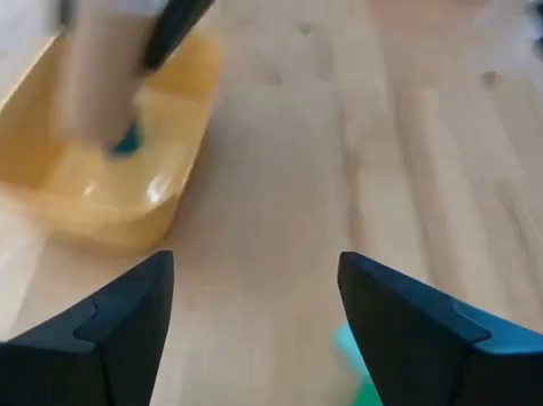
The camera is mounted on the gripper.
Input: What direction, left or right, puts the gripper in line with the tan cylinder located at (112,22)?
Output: left
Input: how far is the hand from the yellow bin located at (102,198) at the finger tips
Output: 157 mm
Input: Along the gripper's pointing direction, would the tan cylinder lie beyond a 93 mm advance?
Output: no
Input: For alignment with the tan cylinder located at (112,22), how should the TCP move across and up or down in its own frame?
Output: 48 mm left / 73 mm up
